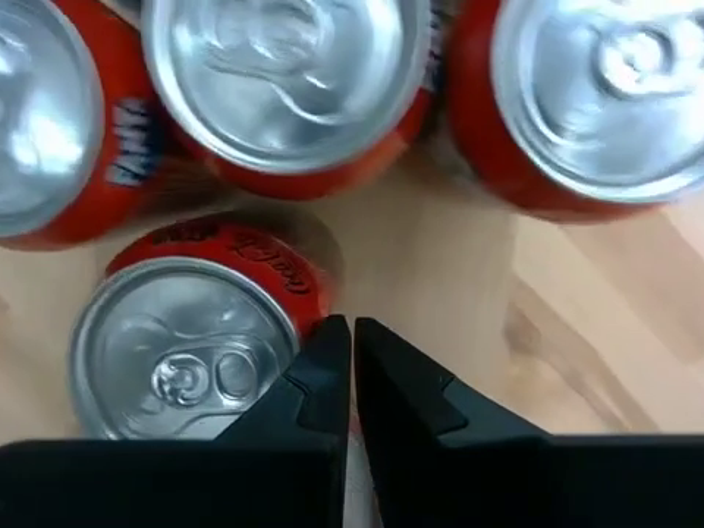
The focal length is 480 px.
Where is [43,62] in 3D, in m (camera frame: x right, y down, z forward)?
(-0.064, -0.042, 0.092)

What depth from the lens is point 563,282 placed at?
0.270m

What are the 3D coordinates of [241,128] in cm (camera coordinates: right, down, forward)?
(-2.3, -2.8, 9.5)

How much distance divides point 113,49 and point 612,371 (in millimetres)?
289

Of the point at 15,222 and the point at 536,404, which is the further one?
the point at 536,404

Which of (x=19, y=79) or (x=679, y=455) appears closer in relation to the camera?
(x=679, y=455)

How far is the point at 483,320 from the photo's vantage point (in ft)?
0.753

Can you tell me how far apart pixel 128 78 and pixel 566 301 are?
0.248 metres

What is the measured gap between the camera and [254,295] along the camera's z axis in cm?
11.5

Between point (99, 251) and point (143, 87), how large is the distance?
0.193 metres

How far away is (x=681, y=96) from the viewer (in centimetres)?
9.5

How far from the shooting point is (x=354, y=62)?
3.69 inches

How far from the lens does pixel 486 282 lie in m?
0.227

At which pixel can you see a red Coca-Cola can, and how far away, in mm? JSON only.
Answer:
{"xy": [192, 352], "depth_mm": 114}

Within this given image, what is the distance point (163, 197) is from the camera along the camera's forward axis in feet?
0.415

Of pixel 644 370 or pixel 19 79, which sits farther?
pixel 644 370

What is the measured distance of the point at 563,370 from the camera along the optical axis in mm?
279

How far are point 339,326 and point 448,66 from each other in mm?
62
